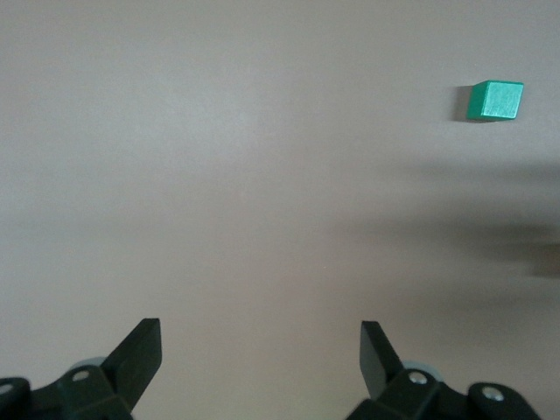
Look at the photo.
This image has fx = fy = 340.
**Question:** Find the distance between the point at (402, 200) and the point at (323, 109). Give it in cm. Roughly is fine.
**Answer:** Measured point to point, the point at (402, 200) and the point at (323, 109) are 20 centimeters apart.

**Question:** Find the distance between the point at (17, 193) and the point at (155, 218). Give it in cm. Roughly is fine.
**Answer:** Measured point to point, the point at (17, 193) and the point at (155, 218) are 27 centimeters apart.

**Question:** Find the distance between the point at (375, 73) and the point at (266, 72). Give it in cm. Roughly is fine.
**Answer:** Measured point to point, the point at (375, 73) and the point at (266, 72) are 17 centimeters apart.

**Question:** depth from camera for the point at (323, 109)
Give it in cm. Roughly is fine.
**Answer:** The distance between the lens and the point at (323, 109) is 54 centimeters.

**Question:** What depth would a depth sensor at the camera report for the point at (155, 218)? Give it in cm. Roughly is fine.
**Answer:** From the lens, the point at (155, 218) is about 60 centimeters away.

